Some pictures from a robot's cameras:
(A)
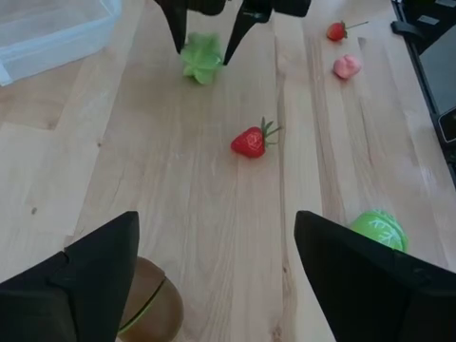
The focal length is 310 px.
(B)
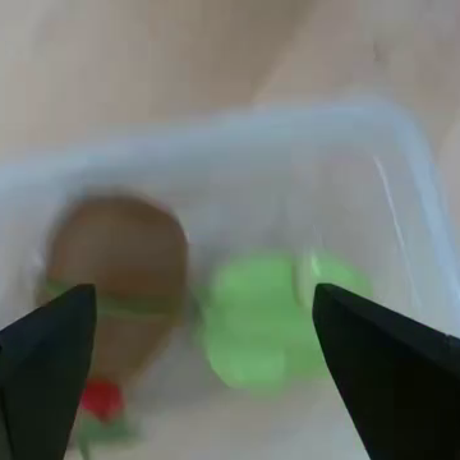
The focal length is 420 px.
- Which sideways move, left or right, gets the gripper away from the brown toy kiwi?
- Right.
